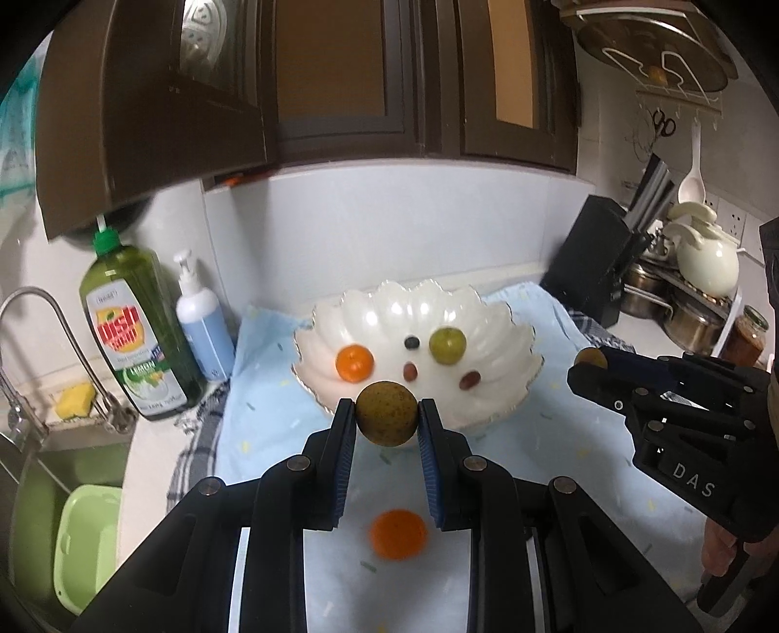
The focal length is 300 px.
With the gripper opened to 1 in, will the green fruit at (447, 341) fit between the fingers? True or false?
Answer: False
